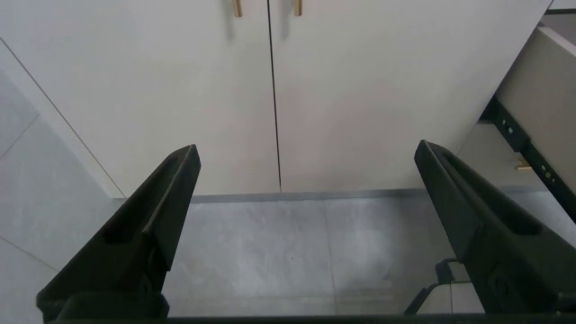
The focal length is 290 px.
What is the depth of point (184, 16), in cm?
41.4
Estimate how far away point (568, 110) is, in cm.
42.1
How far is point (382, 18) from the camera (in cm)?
42.8
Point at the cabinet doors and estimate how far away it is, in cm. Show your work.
Position in the image: (269, 90)
Opposite edges: (49, 98), (273, 98)
Size in the image = 273 − 49 = 224 px
Actual size ≈ 39.4 cm
Depth = focal length × actual size ÷ size in the image = 290 × 39.4 ÷ 224 = 51.0 cm
